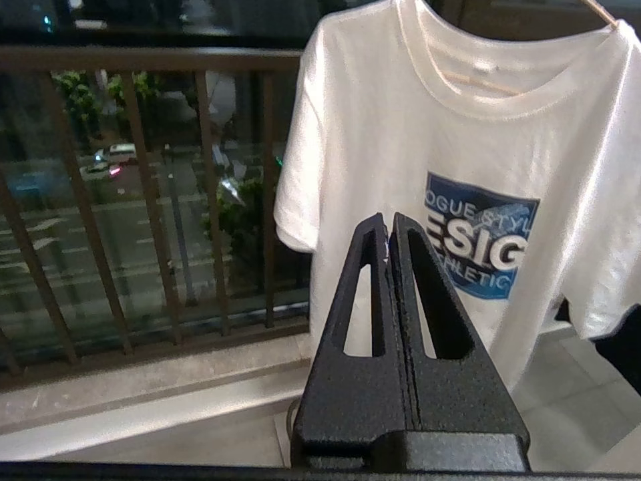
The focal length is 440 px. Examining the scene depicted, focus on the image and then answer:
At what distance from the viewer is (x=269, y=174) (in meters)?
1.040

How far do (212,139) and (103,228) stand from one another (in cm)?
32.1

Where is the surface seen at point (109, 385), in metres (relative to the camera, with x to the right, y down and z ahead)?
(-0.569, 0.392, 1.204)

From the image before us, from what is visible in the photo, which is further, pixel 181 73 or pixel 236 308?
pixel 236 308

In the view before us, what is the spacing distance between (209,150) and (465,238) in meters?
0.656

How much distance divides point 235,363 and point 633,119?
1.157 meters

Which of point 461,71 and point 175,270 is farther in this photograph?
point 175,270

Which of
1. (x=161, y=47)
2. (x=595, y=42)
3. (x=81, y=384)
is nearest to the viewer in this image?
(x=595, y=42)

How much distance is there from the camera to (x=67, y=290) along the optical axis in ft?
3.548

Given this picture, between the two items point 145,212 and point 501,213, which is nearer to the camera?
point 501,213

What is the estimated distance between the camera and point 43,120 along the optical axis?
85.0 centimetres

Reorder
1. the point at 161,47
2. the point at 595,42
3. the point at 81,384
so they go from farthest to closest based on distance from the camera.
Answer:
the point at 81,384 → the point at 161,47 → the point at 595,42

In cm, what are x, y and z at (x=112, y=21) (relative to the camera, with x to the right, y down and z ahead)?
(-37.6, -39.8, 81.8)

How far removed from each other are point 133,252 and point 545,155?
0.936 metres

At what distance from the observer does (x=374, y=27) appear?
18.53 inches

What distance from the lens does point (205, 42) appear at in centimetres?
87.8

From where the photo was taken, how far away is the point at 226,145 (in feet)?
3.203

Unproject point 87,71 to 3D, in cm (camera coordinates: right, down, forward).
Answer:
(-42.4, -30.9, 82.4)

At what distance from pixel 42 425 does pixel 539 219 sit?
126.6 centimetres

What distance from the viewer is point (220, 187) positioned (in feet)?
3.392

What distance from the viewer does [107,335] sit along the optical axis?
46.88 inches

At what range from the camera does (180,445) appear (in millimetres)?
1293

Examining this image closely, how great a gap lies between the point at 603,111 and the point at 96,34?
33.12 inches
